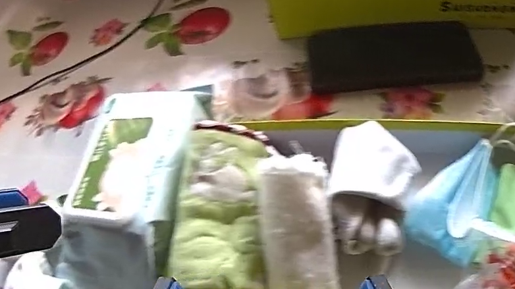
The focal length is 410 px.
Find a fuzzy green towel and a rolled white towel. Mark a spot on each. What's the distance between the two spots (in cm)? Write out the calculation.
Fuzzy green towel: pixel (214, 234), depth ≈ 24.8 cm
Rolled white towel: pixel (303, 247), depth ≈ 23.5 cm
Difference in the image plane ≈ 5.4 cm
Depth difference = 24.8 - 23.5 = 1.3 cm
Total distance = sqrt(difference in the image plane^2 + depth difference^2) = sqrt(5.4^2 + 1.3^2) = 5.6 cm
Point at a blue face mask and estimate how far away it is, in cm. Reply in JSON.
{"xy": [451, 208], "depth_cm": 24.2}
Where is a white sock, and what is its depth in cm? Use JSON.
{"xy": [369, 162], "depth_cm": 24.4}
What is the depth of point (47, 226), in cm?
15.0
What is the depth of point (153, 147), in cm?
27.8
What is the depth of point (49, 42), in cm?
51.0
